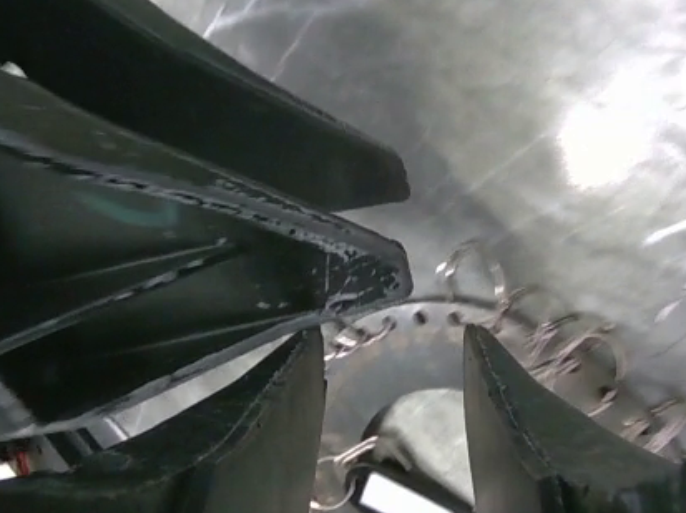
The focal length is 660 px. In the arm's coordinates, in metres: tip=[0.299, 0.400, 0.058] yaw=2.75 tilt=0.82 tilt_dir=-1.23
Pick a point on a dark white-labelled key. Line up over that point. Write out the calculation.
Dark white-labelled key: pixel (411, 503)
Going straight down, the gripper lands at: (483, 289)
Offset right in the picture ≈ -0.020 m
Offset up in the picture ≈ -0.077 m
Picture right, in the arm's axes = (cos(yaw), sin(yaw)) = (cos(2.75), sin(2.75)) = (-0.924, 0.382)
Picture up, in the arm's axes = (-sin(yaw), cos(yaw)) = (-0.382, -0.924)
Move = offset right × picture right + offset up × picture up = -0.020 × (-0.924, 0.382) + (-0.077) × (-0.382, -0.924) = (0.048, 0.064) m
New position = tip + move = (0.299, 0.400) + (0.048, 0.064) = (0.347, 0.464) m
Length of the move = √(0.048² + 0.064²) = 0.080 m
Lined up already (within 0.02 m)? 0.080 ≥ 0.02, so no
